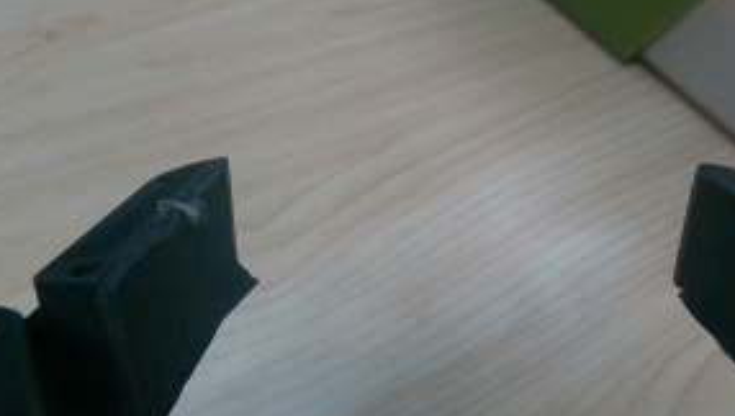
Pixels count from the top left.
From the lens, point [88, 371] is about 2.6 in away.
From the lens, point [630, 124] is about 8.7 in away.
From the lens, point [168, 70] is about 10.1 in away.
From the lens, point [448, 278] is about 7.3 in away.
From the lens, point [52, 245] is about 8.1 in away.
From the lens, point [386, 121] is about 9.1 in away.
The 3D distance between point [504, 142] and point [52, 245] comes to 6.7 in.
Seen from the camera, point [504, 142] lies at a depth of 8.6 in.
